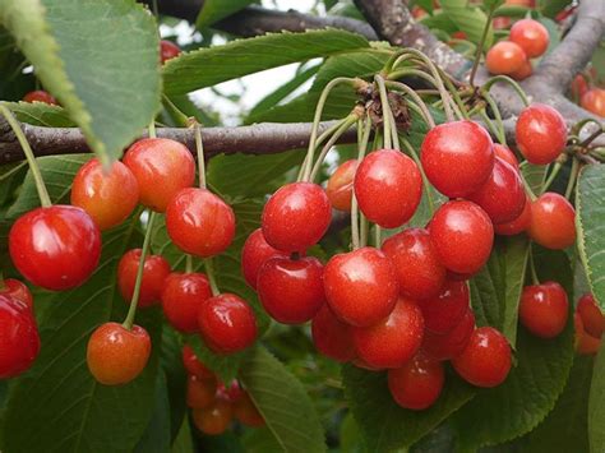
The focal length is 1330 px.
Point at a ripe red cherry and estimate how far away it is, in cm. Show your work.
Pixel: (55, 246)
Endpoints: (9, 241), (100, 252)
Span in pixels = √((100 - 9)² + (252 - 241)²) = 92 px
Physical span ≈ 2.2 cm
Depth = focal length × physical span / span in pixels = 1330 × 2.2 / 92 = 31.8 cm
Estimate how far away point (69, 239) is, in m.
0.321
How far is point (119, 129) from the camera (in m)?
0.269
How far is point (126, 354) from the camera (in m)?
0.385
